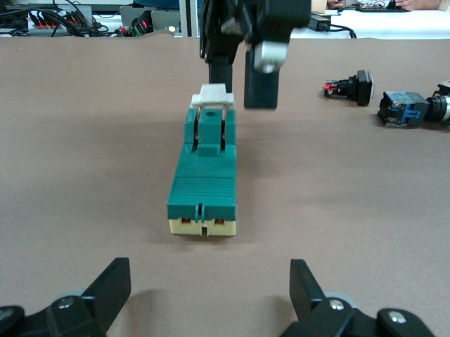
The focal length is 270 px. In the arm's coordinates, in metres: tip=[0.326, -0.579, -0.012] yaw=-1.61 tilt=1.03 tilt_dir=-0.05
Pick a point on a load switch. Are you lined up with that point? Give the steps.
Load switch: pixel (203, 184)
Going straight down, the gripper lands at: (210, 274)
Offset right in the picture ~ -0.005 m
Offset up in the picture ~ 0.046 m
Picture right, in the arm's axes = (cos(yaw), sin(yaw)) = (cos(-1.61), sin(-1.61)) = (-0.039, -0.999)
Picture up, in the arm's axes = (-sin(yaw), cos(yaw)) = (0.999, -0.039)
Move = offset right * picture right + offset up * picture up = -0.005 * (-0.039, -0.999) + 0.046 * (0.999, -0.039) = (0.046, 0.003) m
Goal = tip + move = (0.326, -0.579) + (0.046, 0.003) = (0.372, -0.576) m
Distance to move = sqrt(0.046**2 + 0.003**2) = 0.046 m
Lined up (within 0.02 m)? 0.046 >= 0.02, so no
